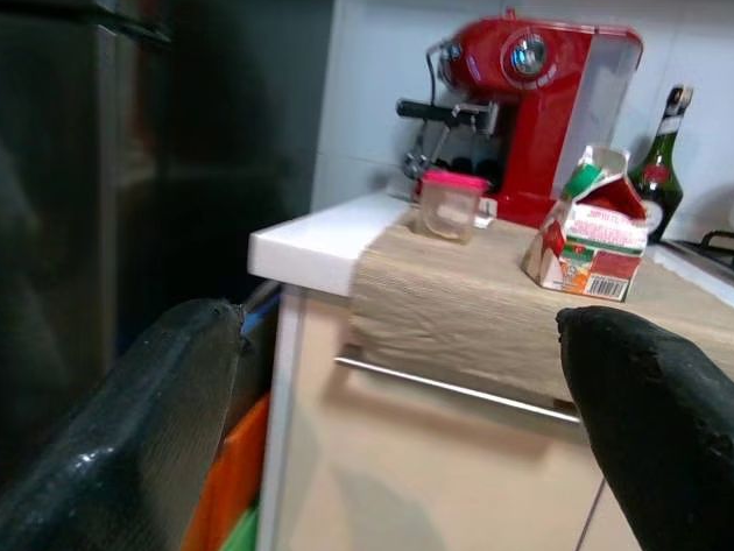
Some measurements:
Q1. Where in the image can you see the red coffee machine?
A1. (543, 78)

Q2. Estimate the distance between the camera and the surface at (389, 501).
A2. 45.3 cm, roughly.

Q3. Which one is more distant from the lens: the surface at (203, 474) or the surface at (262, 501)?
A3. The surface at (262, 501) is further away.

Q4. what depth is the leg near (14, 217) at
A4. This photo doesn't show any leg.

